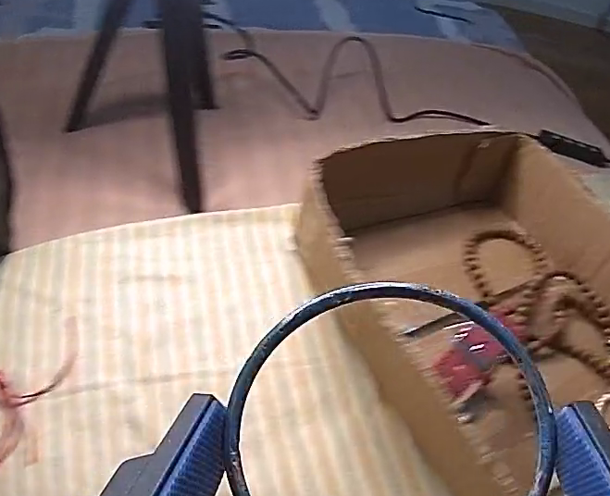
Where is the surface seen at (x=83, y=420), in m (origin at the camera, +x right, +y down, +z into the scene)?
(-0.103, 0.077, 0.240)

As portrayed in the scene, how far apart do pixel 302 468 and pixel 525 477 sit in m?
0.11

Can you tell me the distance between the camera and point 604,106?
136.7 cm

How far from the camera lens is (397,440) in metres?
0.26

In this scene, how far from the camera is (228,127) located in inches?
16.47

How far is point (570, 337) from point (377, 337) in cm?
14.3

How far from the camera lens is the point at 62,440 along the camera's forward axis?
23.1cm

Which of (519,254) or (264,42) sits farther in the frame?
(264,42)

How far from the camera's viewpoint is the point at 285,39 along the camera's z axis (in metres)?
0.53

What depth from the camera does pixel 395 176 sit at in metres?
0.34

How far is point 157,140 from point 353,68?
209 millimetres

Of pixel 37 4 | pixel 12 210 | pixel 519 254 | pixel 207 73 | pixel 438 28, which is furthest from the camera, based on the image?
pixel 438 28

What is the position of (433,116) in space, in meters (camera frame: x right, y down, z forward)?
(0.109, -0.115, 0.477)

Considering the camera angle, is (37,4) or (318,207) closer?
(318,207)

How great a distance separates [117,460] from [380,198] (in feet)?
0.69

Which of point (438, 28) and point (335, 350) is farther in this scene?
point (438, 28)

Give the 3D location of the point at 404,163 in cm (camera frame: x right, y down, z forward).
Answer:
(5.8, -5.0, 33.3)

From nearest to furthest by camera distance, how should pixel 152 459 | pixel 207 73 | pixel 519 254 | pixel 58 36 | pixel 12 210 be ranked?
pixel 152 459 → pixel 12 210 → pixel 519 254 → pixel 207 73 → pixel 58 36

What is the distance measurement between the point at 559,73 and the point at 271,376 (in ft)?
4.91

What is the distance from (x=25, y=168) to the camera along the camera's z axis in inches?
13.86

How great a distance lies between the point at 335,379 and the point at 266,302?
0.06 metres

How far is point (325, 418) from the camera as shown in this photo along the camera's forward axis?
0.26 metres

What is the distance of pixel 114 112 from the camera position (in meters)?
0.41
